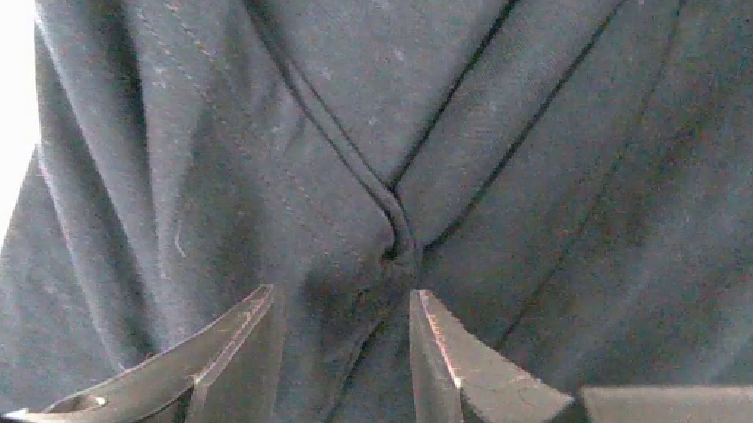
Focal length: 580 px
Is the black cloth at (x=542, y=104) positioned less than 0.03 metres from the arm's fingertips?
no
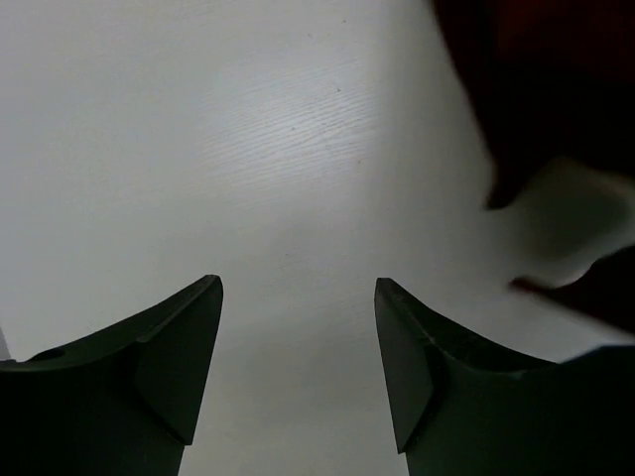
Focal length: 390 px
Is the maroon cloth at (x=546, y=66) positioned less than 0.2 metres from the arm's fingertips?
no
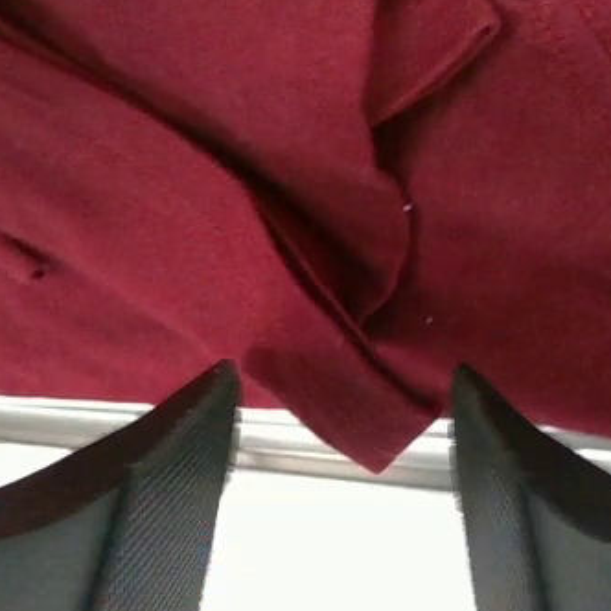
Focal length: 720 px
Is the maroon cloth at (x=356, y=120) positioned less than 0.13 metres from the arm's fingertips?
yes
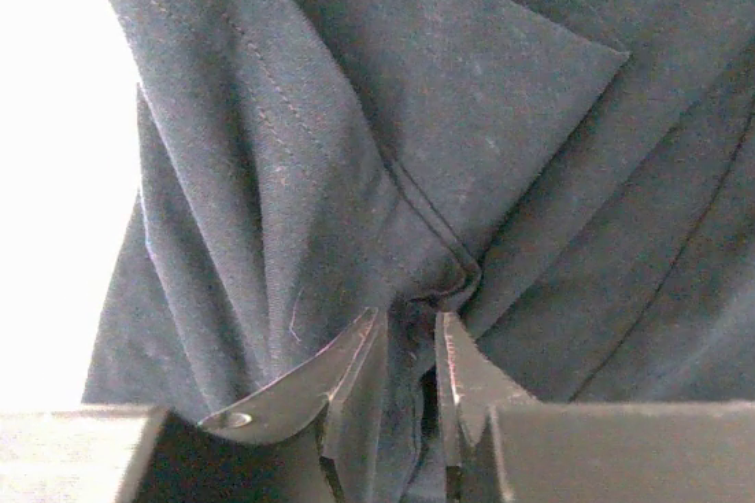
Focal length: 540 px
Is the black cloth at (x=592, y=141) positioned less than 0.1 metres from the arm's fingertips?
yes
